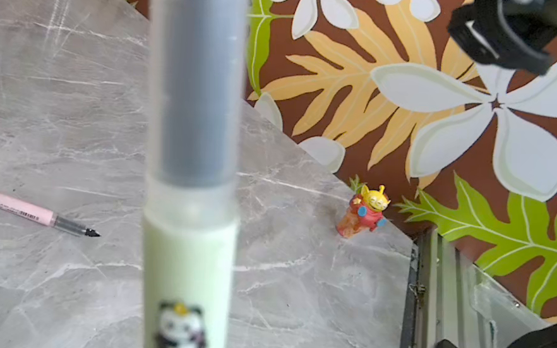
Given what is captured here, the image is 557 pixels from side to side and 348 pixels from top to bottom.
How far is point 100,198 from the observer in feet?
1.232

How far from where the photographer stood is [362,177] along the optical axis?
0.726m

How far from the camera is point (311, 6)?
63.3cm

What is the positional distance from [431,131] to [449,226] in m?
0.144

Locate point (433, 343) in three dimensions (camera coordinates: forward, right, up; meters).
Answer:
(0.544, 0.162, -0.175)

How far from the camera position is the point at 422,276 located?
641mm

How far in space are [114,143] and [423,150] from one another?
446mm

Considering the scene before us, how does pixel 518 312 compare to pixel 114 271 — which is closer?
pixel 114 271

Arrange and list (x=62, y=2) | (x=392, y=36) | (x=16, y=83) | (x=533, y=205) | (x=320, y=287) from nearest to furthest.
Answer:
(x=16, y=83)
(x=320, y=287)
(x=62, y=2)
(x=392, y=36)
(x=533, y=205)

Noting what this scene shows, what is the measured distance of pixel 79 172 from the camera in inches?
14.89

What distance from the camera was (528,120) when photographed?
2.035 feet

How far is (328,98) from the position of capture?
2.248 feet

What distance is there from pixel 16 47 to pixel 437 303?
58.9 centimetres

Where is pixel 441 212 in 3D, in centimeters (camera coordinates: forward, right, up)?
(71.1, 22.6, -5.0)

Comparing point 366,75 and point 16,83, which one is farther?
point 366,75

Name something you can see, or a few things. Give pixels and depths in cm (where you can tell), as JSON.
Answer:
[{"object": "pale green pen", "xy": [191, 275]}, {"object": "pink pen", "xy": [27, 210], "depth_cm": 31.2}]

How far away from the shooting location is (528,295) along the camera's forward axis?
725 mm

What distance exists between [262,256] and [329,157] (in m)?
0.299
